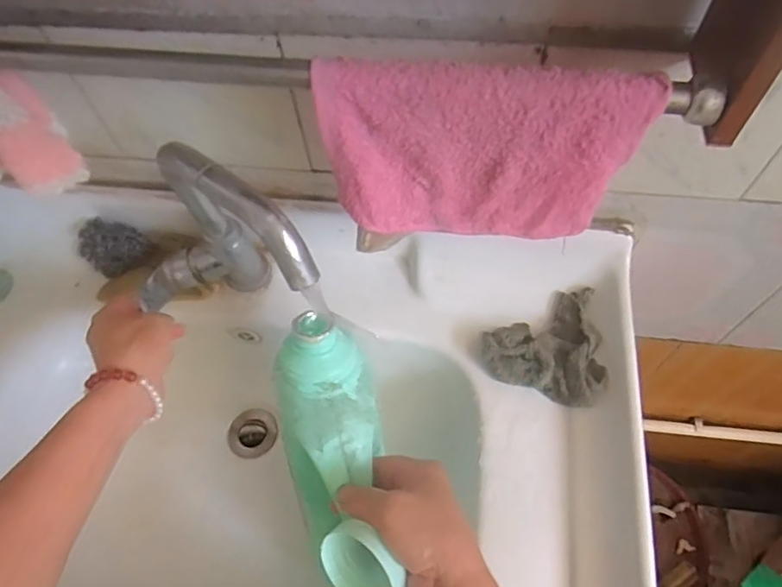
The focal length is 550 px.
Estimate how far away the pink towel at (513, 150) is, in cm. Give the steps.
Edge pixels: (313, 100), (664, 112)
Physical size ≈ 24.6 cm
Size in pixels = √((664 − 313)² + (112 − 100)²) = 351 px
Distance from the camera = focal length × physical size ÷ size in pixels = 550 × 24.6 ÷ 351 = 38.5 cm
